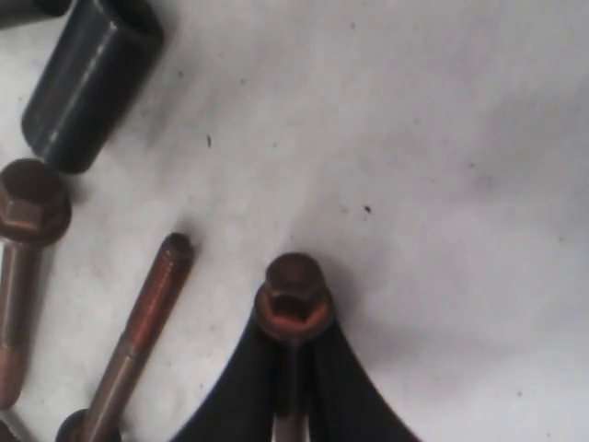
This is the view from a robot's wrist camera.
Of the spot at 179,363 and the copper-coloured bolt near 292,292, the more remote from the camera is the spot at 179,363.
